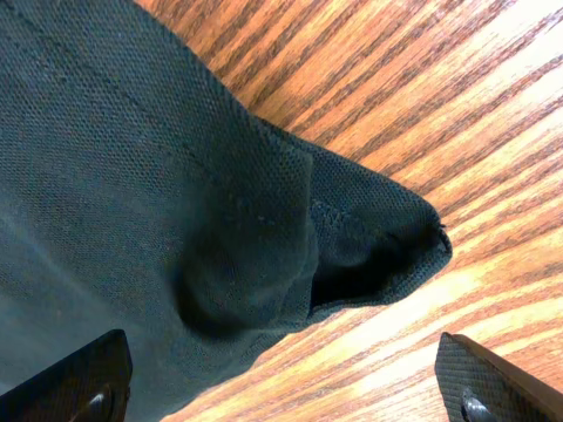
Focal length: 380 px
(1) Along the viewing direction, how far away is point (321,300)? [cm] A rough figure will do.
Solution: Point (321,300) sits about 10cm away.
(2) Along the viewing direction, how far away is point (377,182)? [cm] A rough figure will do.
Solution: Point (377,182) sits about 9cm away.
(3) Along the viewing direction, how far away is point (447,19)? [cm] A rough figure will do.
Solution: Point (447,19) sits about 7cm away.
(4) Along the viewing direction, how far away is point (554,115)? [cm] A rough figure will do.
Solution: Point (554,115) sits about 8cm away.
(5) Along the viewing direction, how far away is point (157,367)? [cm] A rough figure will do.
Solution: Point (157,367) sits about 13cm away.
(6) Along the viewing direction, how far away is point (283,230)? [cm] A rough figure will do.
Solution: Point (283,230) sits about 8cm away.
